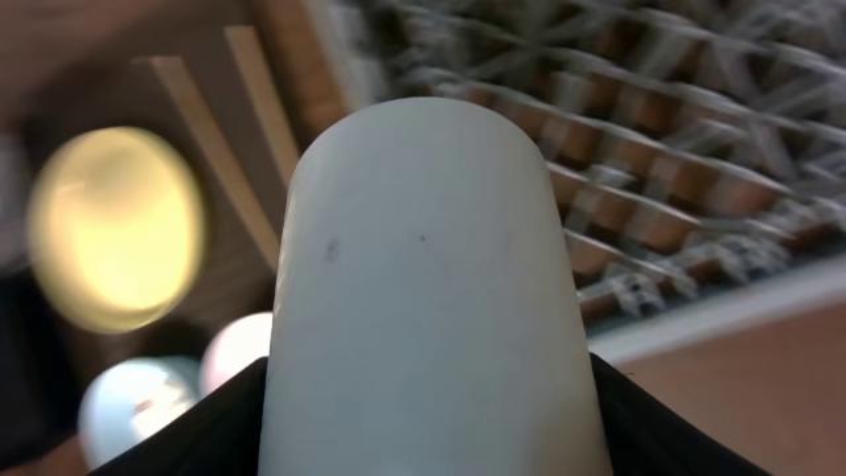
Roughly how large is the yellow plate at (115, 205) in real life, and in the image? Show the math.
True size ≈ 18.3 cm
Edge pixels: (102, 130), (130, 328)
Size in the image = √((130 − 102)² + (328 − 130)²) = 200 px
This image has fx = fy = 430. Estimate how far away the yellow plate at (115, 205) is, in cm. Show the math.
Depth = focal length × true size ÷ size in the image = 430 × 18.3 ÷ 200 = 39.3 cm
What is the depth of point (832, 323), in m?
0.274
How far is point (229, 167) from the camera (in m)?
0.375
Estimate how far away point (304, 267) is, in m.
0.079
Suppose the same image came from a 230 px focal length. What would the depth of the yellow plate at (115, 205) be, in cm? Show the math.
Depth = focal length × true size ÷ size in the image = 230 × 18.3 ÷ 200 = 21.0 cm
